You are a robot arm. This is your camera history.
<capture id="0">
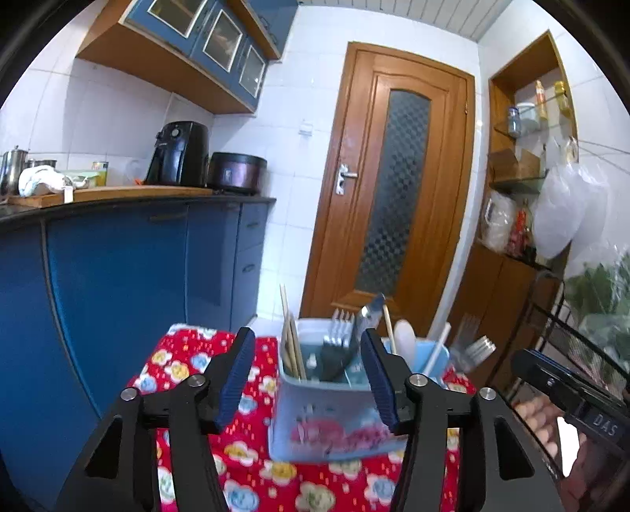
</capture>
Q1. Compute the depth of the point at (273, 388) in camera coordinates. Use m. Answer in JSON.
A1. {"estimate_m": 0.325}

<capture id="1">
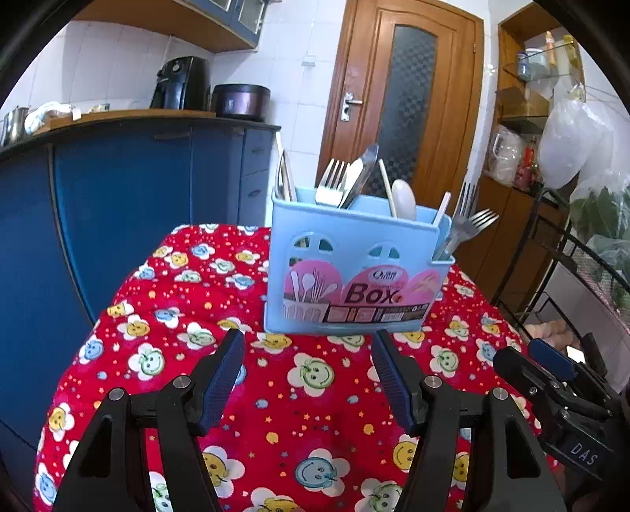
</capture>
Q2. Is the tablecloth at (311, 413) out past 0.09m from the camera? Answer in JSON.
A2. {"estimate": true}

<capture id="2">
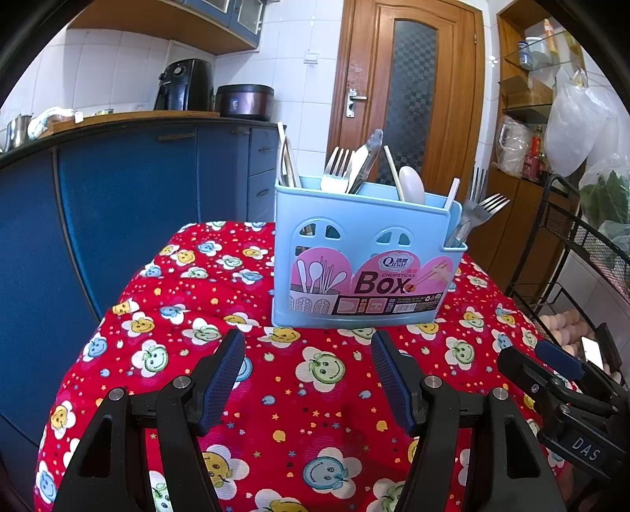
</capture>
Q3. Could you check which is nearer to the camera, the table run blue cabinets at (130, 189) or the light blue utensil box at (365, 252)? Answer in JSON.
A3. {"estimate": "light blue utensil box"}

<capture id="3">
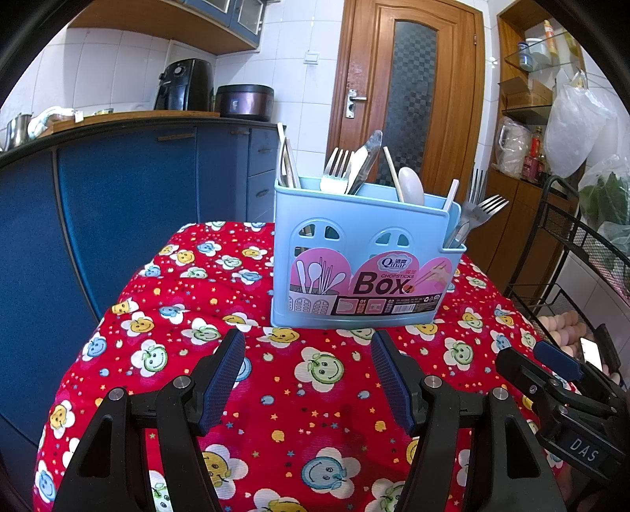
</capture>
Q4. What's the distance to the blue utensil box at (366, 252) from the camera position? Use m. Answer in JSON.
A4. {"estimate_m": 0.192}

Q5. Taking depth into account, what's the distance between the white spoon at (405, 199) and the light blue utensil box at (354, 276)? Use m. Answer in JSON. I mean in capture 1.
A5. {"estimate_m": 0.107}

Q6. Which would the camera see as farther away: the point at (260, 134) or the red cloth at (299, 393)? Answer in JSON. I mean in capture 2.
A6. {"estimate": "point at (260, 134)"}

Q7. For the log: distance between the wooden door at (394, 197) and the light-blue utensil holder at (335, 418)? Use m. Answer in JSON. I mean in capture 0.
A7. {"estimate_m": 1.308}

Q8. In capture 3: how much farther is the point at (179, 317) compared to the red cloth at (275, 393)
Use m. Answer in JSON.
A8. {"estimate_m": 0.055}

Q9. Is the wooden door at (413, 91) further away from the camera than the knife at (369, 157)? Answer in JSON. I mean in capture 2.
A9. {"estimate": true}

